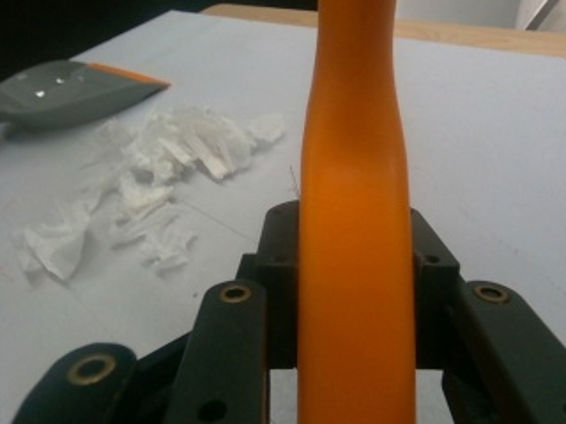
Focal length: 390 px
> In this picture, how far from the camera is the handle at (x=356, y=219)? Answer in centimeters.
7.4
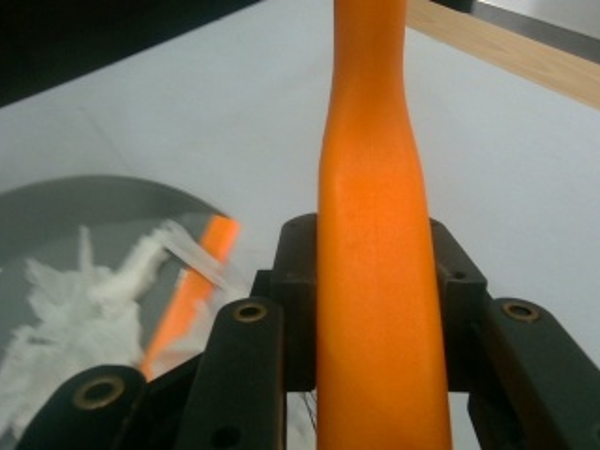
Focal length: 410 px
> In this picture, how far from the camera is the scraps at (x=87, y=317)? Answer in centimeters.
23.2
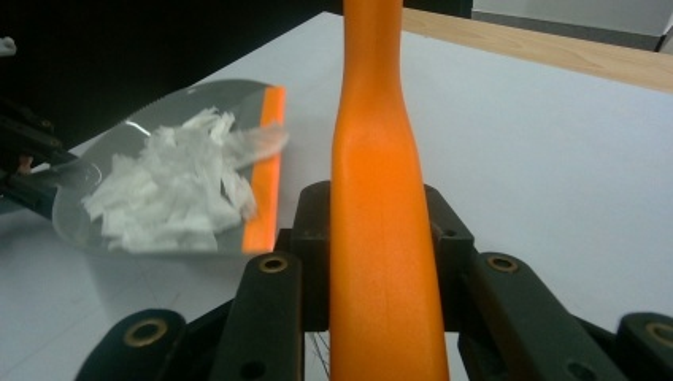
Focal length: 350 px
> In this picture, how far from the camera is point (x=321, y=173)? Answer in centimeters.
29.2
